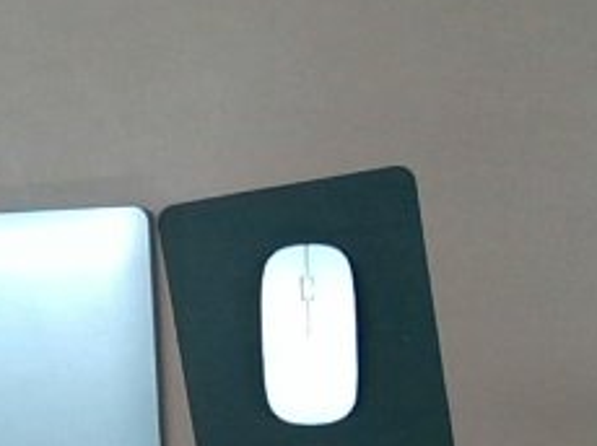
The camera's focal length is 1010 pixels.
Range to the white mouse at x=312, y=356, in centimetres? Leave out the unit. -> 62.1
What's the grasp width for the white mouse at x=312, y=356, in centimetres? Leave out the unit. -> 5.7
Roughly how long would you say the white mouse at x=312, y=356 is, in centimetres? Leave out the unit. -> 11.1
